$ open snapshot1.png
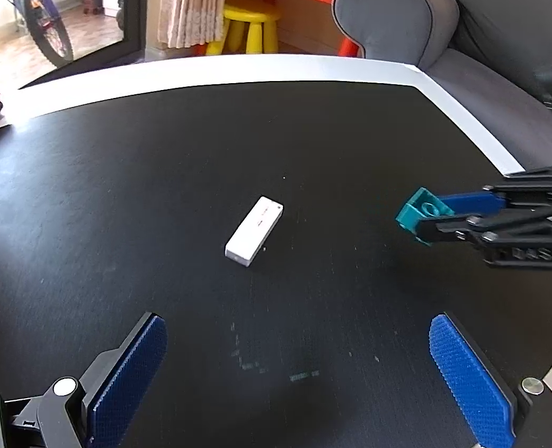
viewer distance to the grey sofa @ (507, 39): 72.9 cm
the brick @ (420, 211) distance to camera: 22.4 cm
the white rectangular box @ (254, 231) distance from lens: 23.2 cm
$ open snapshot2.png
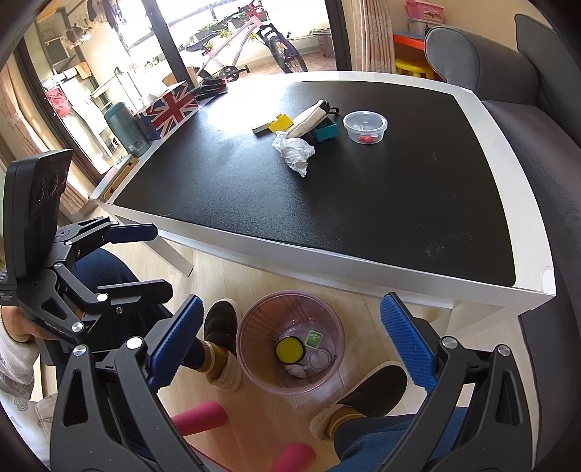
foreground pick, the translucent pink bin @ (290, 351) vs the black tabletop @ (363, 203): The black tabletop
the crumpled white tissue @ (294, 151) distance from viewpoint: 24.8 cm
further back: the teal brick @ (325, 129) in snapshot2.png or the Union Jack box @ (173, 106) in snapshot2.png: The Union Jack box
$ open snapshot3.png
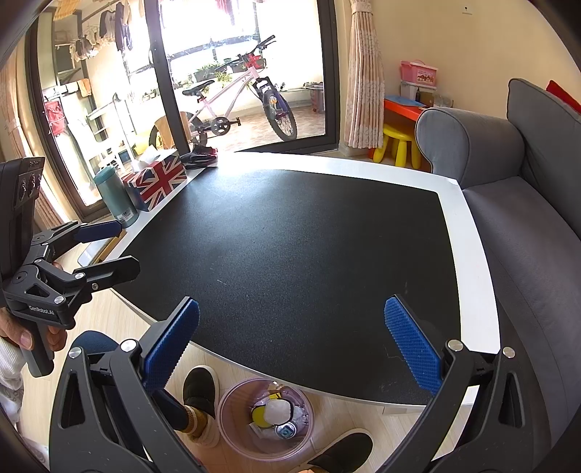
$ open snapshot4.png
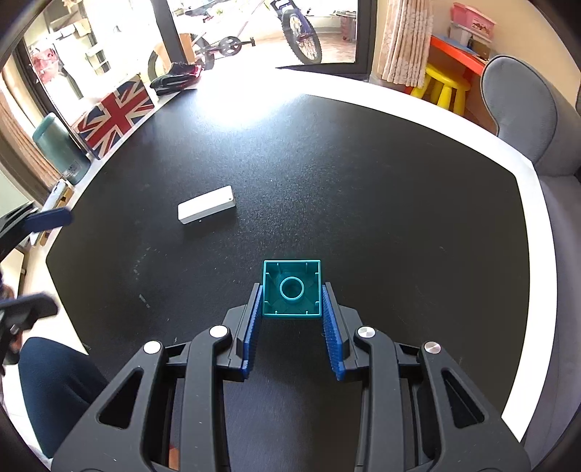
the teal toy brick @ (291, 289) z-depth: 12.0 cm
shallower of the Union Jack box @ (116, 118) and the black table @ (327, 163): The black table
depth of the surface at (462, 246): 16.2 cm
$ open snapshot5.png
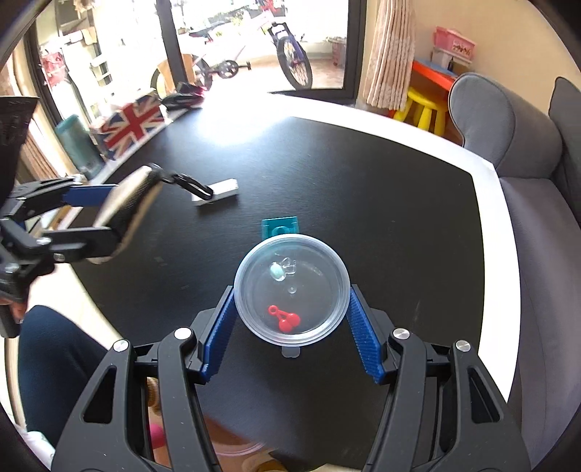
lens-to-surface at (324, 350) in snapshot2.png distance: 52.3 cm
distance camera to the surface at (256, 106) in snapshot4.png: 28.6 cm
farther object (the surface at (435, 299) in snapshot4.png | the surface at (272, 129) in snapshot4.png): The surface at (272, 129) in snapshot4.png
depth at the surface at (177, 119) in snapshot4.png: 30.3 cm
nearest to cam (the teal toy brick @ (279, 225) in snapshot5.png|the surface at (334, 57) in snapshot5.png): The teal toy brick @ (279, 225) in snapshot5.png
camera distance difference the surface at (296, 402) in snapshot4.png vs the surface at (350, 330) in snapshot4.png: 4.2 cm
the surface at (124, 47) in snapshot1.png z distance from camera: 119.6 cm
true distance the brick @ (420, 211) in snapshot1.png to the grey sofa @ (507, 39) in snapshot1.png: 100.6 cm
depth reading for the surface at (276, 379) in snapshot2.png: 46.5 cm
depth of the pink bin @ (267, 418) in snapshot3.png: 46.3 cm
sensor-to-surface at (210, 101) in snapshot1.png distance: 35.2 cm
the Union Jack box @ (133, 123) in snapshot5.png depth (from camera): 36.2 cm
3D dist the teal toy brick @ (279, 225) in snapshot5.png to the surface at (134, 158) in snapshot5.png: 37.0 cm
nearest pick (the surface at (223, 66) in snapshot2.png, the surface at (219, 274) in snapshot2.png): The surface at (219, 274) in snapshot2.png
